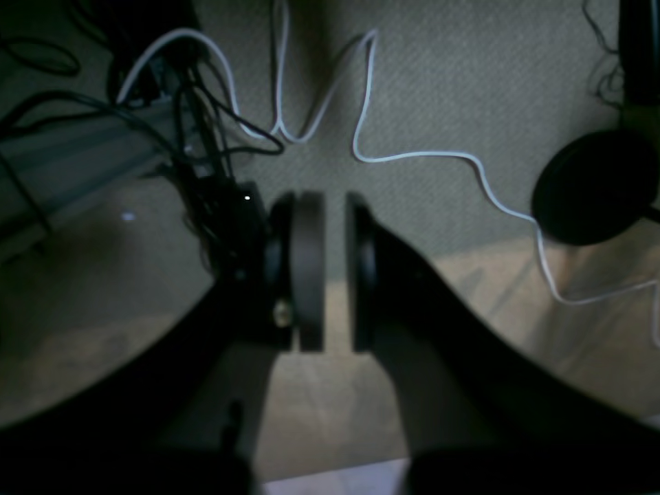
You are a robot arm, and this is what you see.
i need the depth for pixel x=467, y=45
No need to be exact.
Approximately 56 centimeters
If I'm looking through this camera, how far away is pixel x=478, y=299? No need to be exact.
Approximately 79 centimeters
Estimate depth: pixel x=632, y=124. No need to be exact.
Approximately 64 centimeters
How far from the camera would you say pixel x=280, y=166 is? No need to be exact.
Approximately 62 centimeters
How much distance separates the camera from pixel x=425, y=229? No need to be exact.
Approximately 70 centimeters
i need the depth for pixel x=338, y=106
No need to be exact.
Approximately 59 centimeters
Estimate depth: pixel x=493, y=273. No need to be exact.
Approximately 76 centimeters
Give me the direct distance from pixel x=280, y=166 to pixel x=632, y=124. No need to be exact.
Approximately 61 centimeters
